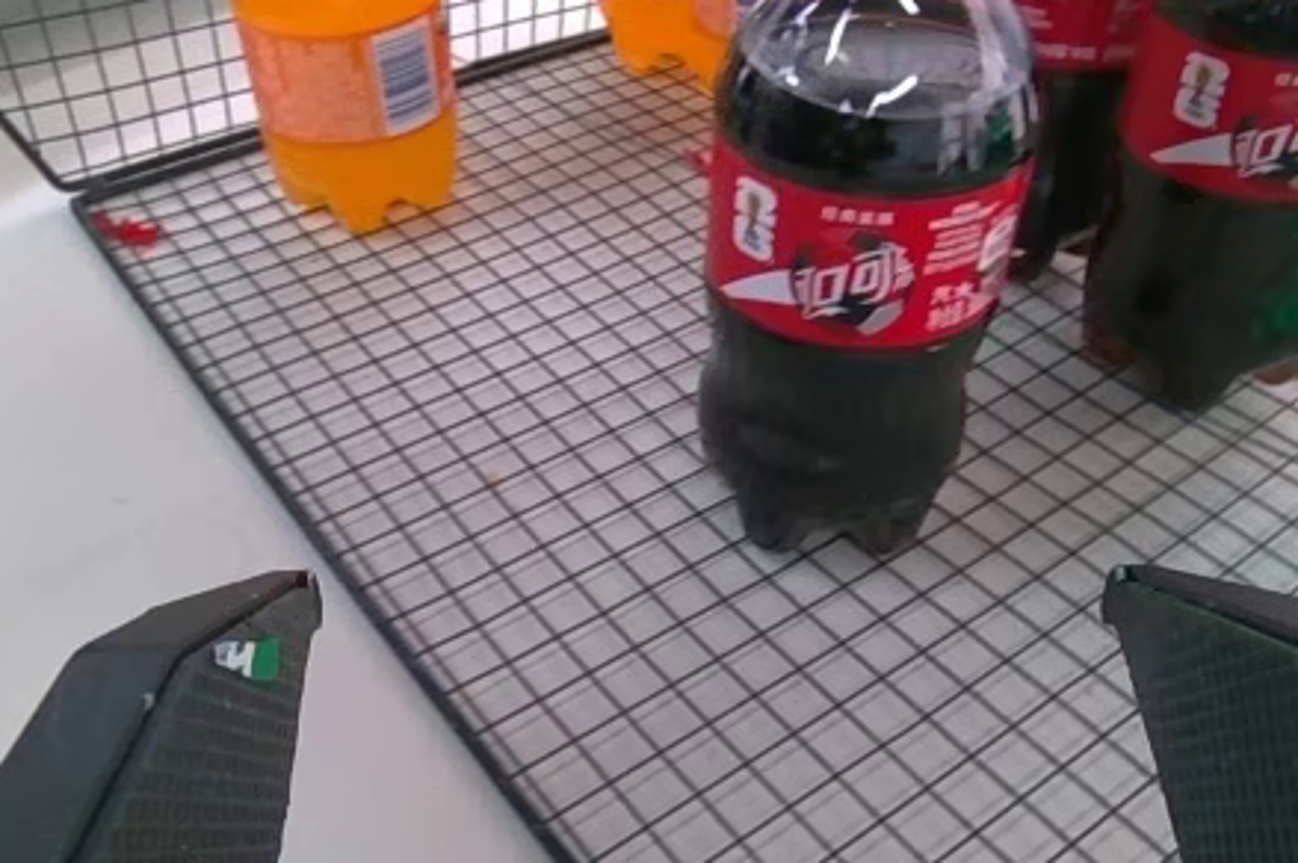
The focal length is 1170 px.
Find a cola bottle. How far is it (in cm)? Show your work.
Location: (861, 181)
Edges: (707, 181), (1023, 194)
Span in the image = sqrt((1023 - 707)^2 + (194 - 181)^2) = 316 px
Real span ≈ 6.0 cm
Depth = focal length * real span / span in the image = 1170 * 6.0 / 316 = 22.2 cm
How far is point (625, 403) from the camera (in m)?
0.325
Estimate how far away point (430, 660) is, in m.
0.261
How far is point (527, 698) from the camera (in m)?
0.254
